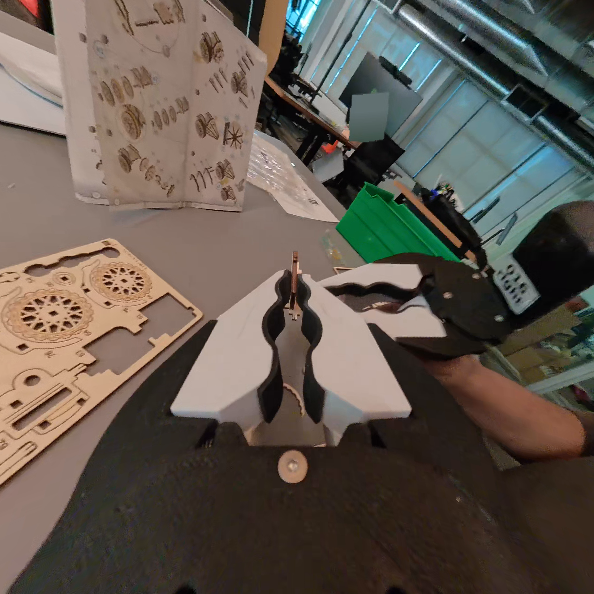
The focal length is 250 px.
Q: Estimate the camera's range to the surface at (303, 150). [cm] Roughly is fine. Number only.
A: 293
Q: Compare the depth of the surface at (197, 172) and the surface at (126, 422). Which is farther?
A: surface at (197, 172)
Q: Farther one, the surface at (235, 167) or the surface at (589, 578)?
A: surface at (235, 167)
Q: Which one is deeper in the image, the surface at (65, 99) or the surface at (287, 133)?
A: surface at (287, 133)
